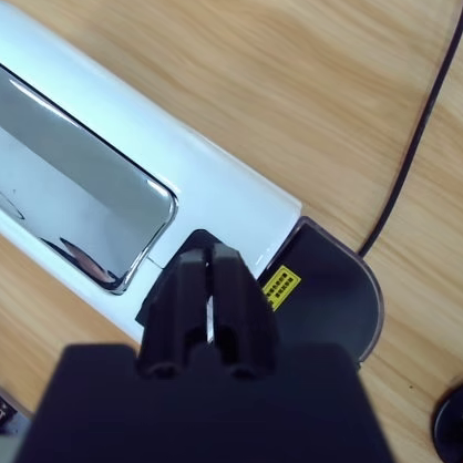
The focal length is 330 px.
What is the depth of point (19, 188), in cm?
13.6
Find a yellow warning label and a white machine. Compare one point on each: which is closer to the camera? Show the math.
Yellow warning label: at (281, 284), depth ≈ 17.1 cm
White machine: at (88, 176), depth ≈ 13.0 cm
Comparison: 13.0 < 17.1
Closer to the camera: white machine
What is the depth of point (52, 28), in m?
0.350
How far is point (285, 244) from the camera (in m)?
0.167
